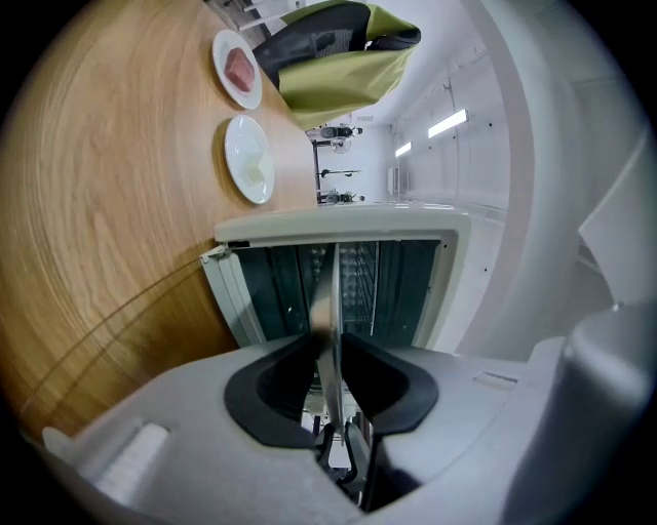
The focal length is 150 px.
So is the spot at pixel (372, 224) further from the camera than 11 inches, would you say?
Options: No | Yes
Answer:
No
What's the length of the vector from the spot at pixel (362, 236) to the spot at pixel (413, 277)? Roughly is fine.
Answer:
3 inches
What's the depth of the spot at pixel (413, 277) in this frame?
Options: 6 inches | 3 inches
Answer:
6 inches
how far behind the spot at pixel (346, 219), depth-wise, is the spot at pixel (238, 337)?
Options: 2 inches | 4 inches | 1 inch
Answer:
2 inches
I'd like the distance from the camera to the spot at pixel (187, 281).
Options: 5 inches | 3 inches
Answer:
5 inches
